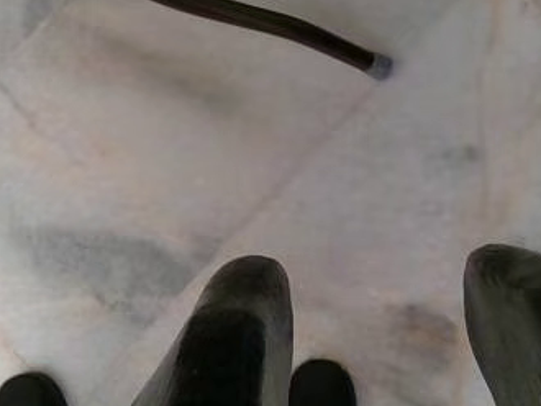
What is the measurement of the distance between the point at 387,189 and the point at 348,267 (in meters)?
0.09

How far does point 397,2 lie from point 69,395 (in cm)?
52.4

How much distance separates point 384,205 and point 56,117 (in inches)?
14.12

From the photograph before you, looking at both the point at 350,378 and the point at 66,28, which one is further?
the point at 66,28

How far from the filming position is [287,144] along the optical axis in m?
0.68

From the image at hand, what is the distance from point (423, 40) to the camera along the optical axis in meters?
0.68

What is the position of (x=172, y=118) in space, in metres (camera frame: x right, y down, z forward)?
(-0.101, -0.088, 0.702)

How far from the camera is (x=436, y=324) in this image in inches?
25.11

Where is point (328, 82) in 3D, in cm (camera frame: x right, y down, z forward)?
(6.1, -12.5, 68.7)

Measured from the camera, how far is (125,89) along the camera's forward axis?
2.341ft

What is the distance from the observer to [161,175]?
69.4cm

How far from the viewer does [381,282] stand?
2.133ft

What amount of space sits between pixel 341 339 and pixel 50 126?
1.242 ft

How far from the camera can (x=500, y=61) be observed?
0.67 metres

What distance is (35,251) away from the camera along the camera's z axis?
0.70 metres

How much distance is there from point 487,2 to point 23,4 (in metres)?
0.50

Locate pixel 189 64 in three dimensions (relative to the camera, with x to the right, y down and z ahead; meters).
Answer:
(-0.085, -0.146, 0.708)

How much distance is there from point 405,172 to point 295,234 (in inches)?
5.03

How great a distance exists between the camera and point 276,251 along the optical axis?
2.189 feet
